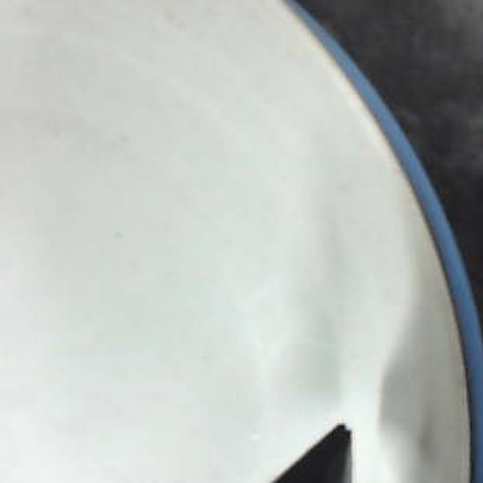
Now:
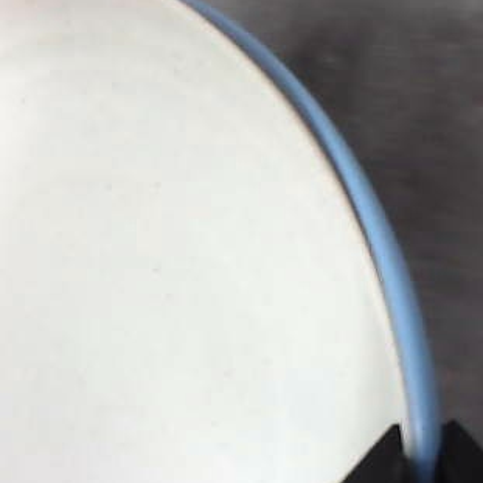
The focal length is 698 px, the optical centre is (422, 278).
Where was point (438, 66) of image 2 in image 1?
out of view
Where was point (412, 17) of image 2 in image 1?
out of view
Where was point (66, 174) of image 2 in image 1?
out of view
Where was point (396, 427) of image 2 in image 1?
on the gripper
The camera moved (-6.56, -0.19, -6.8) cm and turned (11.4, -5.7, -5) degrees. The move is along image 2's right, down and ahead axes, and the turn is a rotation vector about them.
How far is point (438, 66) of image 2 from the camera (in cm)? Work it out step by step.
Match in image 1: out of view, so can't triangulate
Estimated depth: about 24.8 cm
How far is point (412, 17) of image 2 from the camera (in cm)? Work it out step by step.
Match in image 1: out of view, so can't triangulate
Estimated depth: about 25.6 cm
